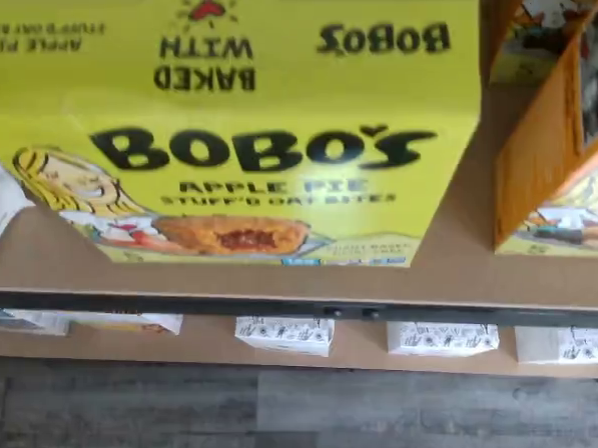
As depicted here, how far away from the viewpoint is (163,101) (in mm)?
172

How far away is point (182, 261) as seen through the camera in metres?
0.306

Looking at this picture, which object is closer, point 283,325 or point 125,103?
point 125,103

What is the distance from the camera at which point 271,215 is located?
236mm

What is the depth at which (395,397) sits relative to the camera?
3.199 feet

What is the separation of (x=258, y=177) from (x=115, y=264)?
0.473 feet

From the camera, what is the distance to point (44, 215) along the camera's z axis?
1.073ft

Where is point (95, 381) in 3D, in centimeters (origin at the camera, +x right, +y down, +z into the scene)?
(-34.0, 26.4, 101.3)

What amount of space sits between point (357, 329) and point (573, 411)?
1.209 feet

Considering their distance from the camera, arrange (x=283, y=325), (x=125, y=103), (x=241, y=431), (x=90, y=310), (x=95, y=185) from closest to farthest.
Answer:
(x=125, y=103), (x=95, y=185), (x=90, y=310), (x=283, y=325), (x=241, y=431)

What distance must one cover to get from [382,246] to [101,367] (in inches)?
33.95

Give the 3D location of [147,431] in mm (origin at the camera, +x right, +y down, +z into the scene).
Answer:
(-246, 338, 984)

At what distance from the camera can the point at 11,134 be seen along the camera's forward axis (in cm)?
18.5

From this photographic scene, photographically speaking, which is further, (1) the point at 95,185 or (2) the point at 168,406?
(2) the point at 168,406

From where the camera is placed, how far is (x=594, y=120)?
19.2 cm

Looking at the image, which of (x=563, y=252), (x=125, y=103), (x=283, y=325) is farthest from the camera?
(x=283, y=325)

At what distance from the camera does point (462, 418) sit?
37.76 inches

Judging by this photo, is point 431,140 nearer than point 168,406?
Yes

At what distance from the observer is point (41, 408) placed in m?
1.005

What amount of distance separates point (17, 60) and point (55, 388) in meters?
0.954

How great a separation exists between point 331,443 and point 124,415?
34.1 cm

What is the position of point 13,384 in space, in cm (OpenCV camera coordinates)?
(-47.8, 27.0, 101.9)

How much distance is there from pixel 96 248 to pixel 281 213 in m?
0.132
